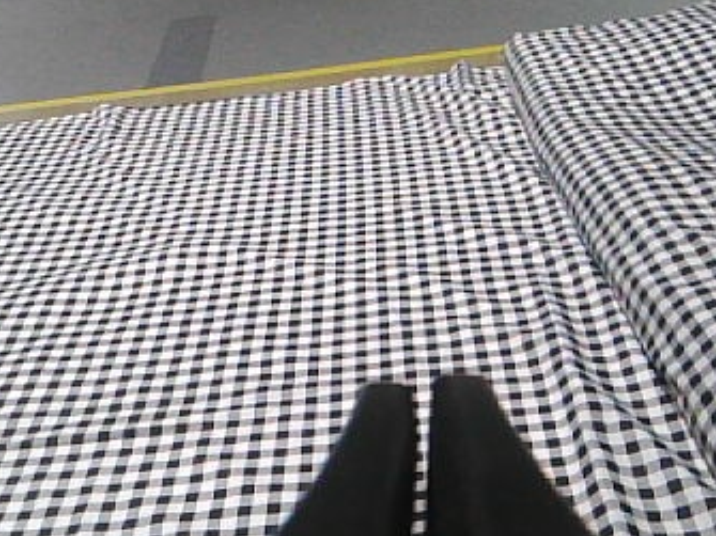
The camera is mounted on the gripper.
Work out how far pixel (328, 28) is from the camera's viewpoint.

Approx. 335.9 centimeters

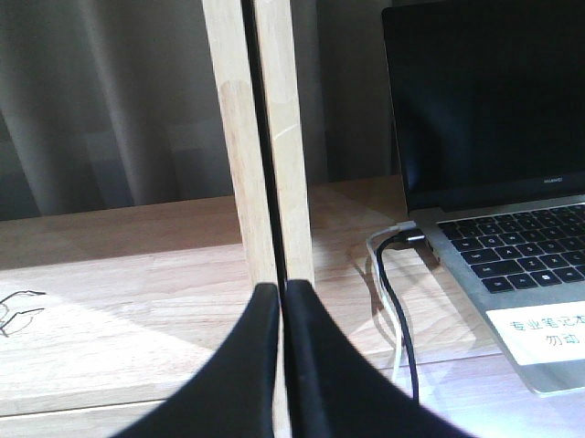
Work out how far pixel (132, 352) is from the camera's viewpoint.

Approx. 34.3 centimeters

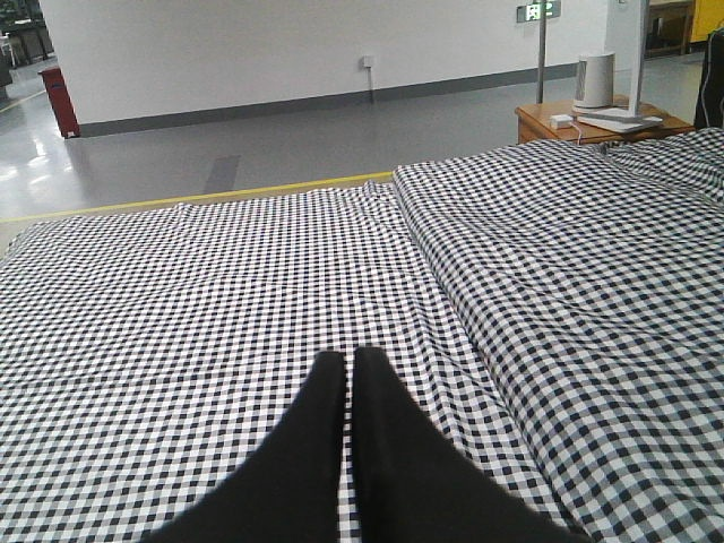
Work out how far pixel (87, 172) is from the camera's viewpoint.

Approx. 378.5 centimeters

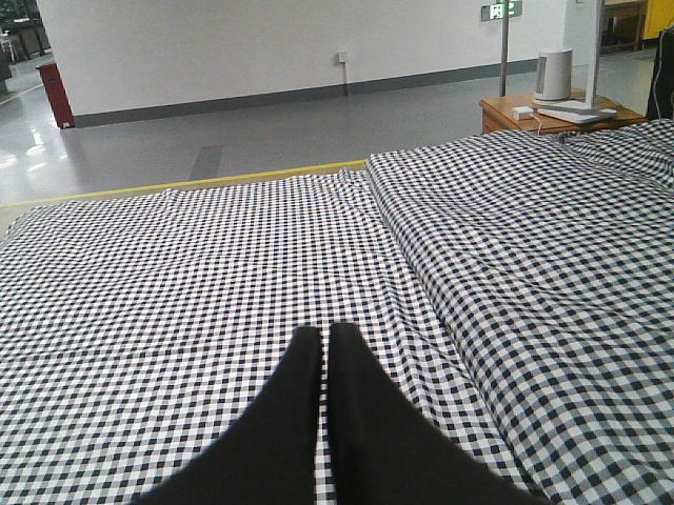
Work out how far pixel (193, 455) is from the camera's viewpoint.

Approx. 64.8 centimeters

